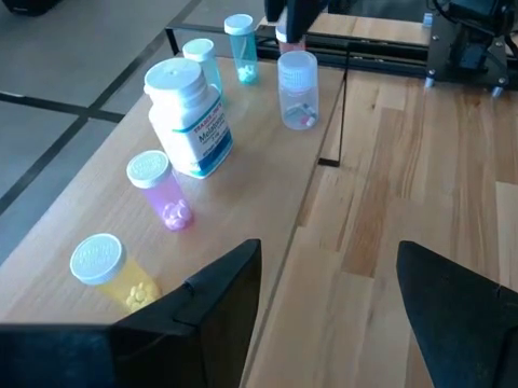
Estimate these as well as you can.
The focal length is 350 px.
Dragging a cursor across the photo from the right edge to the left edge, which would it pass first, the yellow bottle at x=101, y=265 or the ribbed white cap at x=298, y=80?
The ribbed white cap.
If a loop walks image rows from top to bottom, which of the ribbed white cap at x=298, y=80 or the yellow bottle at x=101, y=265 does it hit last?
The yellow bottle.
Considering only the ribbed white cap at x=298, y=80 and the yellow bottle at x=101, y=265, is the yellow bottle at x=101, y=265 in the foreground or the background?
The foreground.
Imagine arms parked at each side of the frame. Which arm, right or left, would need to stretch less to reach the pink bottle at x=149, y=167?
Left.
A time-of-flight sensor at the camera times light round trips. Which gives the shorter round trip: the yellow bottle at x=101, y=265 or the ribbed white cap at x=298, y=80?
The yellow bottle.
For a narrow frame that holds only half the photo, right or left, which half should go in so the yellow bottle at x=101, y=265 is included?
Left.
